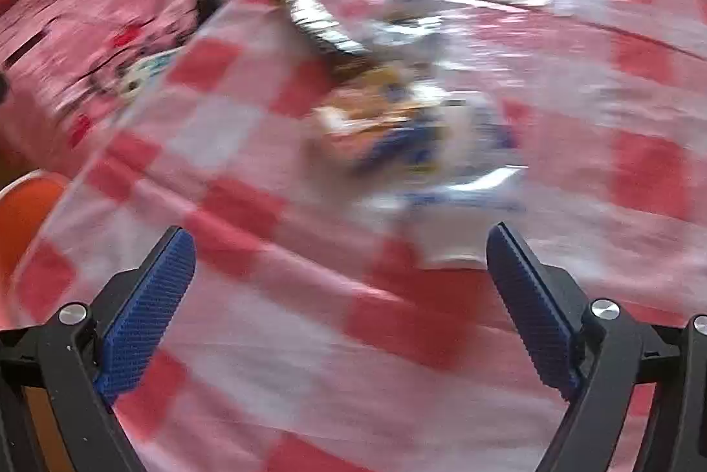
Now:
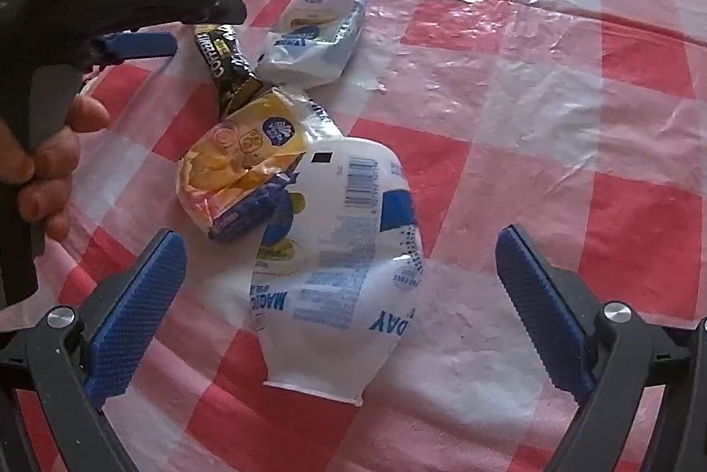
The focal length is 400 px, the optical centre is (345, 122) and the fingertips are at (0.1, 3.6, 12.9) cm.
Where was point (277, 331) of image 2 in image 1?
[433, 221]
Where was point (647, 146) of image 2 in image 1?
[647, 115]
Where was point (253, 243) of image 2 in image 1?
[387, 172]
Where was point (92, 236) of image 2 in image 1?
[213, 182]
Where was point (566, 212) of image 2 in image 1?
[598, 151]
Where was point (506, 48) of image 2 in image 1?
[547, 46]
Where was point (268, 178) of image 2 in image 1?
[398, 124]
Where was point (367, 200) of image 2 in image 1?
[490, 131]
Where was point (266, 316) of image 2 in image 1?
[421, 212]
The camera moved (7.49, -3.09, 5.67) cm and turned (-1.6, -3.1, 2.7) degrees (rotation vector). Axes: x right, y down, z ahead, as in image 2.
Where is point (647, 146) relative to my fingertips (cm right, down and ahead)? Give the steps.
Same point in image 1: (647, 115)
Lens distortion: too large to triangulate
Estimated depth ≈ 14.1 cm
Right of the camera ≈ 13.6 cm
Down from the camera ≈ 1.1 cm
Offset = (right, down, depth) - fingertips = (13.6, 1.1, 14.1) - (0.1, 3.6, 12.9) = (13.5, -2.5, 1.2) cm
Would the fingertips close on that exact spot? no
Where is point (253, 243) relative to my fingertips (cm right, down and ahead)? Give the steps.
Same point in image 1: (387, 172)
Lens distortion: small
Without the rotation = (387, 172) rotated by (1.6, 3.1, -2.7) degrees = (411, 158)
Disparity in x = 411 - 253 = 158 px
Pixels from centre = 411 - 345 = 66 px
Depth = (focal length * move right - pixels from centre * move ahead) / disparity = (400 * 7.49 - 66 * 5.67) / 158 = (2996 - 374.22) / 158 = 2621.78 / 158 = 16.6 cm
Right of the camera ≈ -4.0 cm
Down from the camera ≈ 5.3 cm
Offset = (right, down, depth) - fingertips = (-4.0, 5.3, 16.6) - (0.1, 3.6, 12.9) = (-4.1, 1.7, 3.7) cm
Would the fingertips close on that exact spot? no
